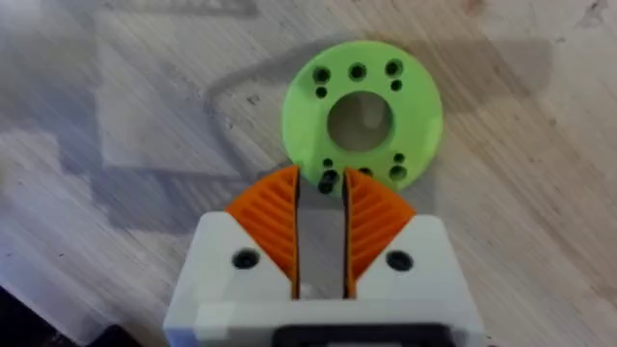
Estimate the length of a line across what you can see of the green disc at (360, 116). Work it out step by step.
True span ~ 8.6 cm
Endpoints: (282, 123), (442, 109)
Span in pixels = sqrt((442 - 282)**2 + (123 - 109)**2) = 161 px
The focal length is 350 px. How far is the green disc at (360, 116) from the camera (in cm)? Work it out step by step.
Depth = focal length * true span / span in pixels = 350 * 8.6 / 161 = 18.7 cm
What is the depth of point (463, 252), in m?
0.228
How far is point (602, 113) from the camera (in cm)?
20.1
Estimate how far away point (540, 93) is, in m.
0.200
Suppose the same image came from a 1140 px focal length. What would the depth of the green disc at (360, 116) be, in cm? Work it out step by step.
Depth = focal length * true span / span in pixels = 1140 * 8.6 / 161 = 60.9 cm
